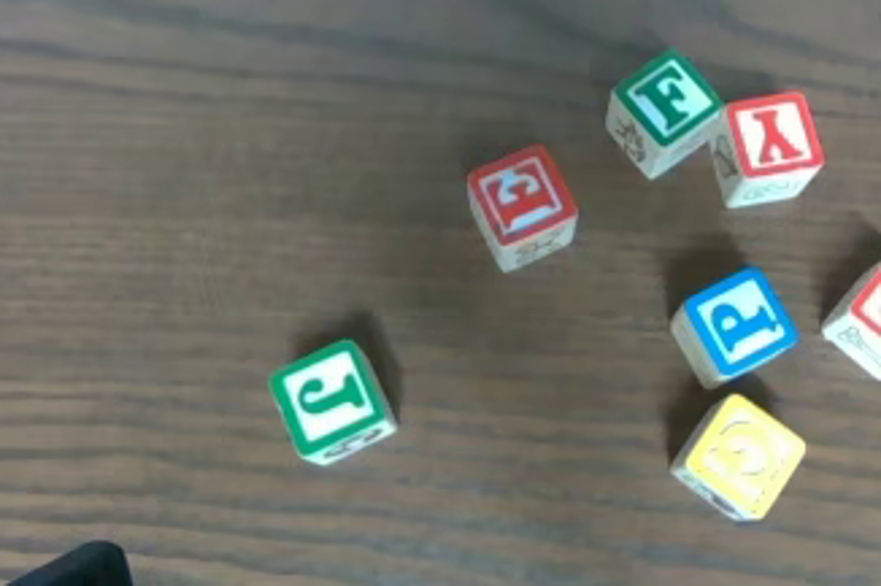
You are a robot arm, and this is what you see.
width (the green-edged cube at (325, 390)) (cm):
3.2
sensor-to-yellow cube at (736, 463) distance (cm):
28.3
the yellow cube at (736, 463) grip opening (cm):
3.3
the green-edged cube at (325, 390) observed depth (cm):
28.4
